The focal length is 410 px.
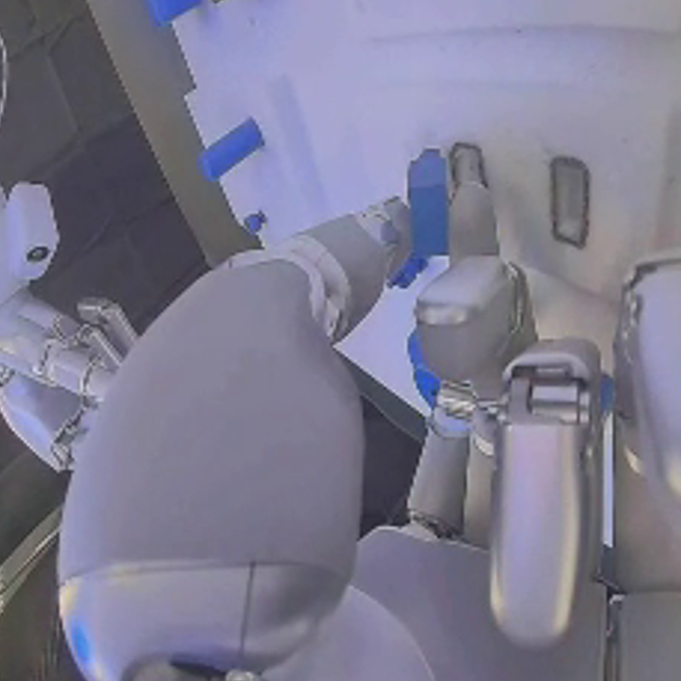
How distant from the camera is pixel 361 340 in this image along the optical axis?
12.58 inches

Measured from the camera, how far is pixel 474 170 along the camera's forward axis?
0.400ft

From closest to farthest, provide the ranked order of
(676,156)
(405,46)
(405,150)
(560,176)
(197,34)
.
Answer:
(676,156) → (560,176) → (405,46) → (405,150) → (197,34)

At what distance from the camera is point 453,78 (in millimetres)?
113

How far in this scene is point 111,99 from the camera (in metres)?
0.899

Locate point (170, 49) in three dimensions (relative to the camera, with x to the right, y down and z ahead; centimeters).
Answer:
(-15.5, -20.0, 30.6)

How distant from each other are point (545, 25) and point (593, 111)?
0.022 m

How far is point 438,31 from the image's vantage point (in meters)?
0.102

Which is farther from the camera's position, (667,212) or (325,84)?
(325,84)

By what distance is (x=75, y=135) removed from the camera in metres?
0.858

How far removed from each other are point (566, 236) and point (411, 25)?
0.071m

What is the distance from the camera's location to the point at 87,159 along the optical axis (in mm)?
904

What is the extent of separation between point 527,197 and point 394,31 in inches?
2.42

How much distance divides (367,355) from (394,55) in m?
0.219

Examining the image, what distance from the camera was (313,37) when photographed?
0.509 feet

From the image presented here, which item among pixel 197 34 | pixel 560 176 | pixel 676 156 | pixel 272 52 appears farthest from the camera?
pixel 197 34

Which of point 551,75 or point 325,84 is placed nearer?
point 551,75

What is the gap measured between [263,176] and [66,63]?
92.0 cm

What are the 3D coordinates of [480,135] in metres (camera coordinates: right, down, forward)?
(0.043, -0.052, 0.115)

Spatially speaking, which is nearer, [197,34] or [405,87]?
[405,87]

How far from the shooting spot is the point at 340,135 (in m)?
0.180

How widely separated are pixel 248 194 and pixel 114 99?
2.958ft

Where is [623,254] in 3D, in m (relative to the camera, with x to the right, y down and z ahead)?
(0.079, -0.019, 0.095)
